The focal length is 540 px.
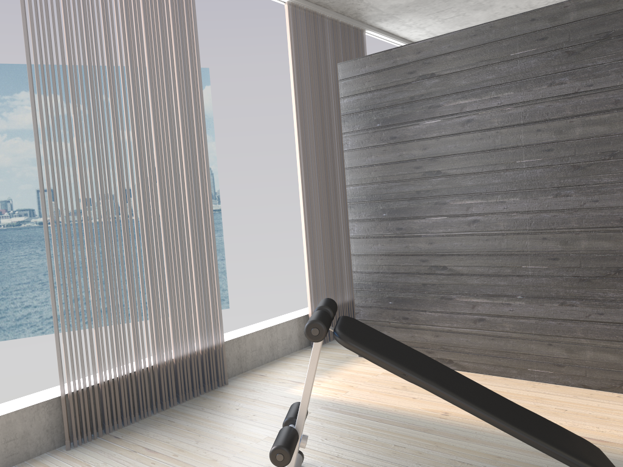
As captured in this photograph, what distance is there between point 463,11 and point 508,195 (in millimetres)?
2412

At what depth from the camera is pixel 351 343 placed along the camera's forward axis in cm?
192

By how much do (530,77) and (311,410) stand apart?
226 cm

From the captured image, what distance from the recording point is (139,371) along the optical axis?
3067mm

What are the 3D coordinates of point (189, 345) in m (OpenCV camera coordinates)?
(-0.76, 0.70, 3.37)

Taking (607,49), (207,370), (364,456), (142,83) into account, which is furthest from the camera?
(207,370)

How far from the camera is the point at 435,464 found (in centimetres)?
232

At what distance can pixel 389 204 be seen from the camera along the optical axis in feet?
12.2

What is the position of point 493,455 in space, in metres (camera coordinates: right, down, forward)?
(0.79, 0.97, 2.36)

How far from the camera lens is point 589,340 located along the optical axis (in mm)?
2998

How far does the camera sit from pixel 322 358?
13.2ft

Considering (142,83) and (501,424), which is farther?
(142,83)

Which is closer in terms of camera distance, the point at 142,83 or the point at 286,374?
the point at 142,83

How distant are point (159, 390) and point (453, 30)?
171 inches

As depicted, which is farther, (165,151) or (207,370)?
(207,370)

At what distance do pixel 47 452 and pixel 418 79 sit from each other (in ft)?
9.91

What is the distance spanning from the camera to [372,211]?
380 cm

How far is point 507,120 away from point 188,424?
8.24 ft

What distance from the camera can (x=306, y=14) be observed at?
171 inches

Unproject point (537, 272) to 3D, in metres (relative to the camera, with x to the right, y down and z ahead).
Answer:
(1.32, 0.22, 3.14)

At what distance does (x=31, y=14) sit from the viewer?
265 centimetres

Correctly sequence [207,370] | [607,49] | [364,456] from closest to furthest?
[364,456] → [607,49] → [207,370]

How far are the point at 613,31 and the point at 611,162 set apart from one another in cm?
67
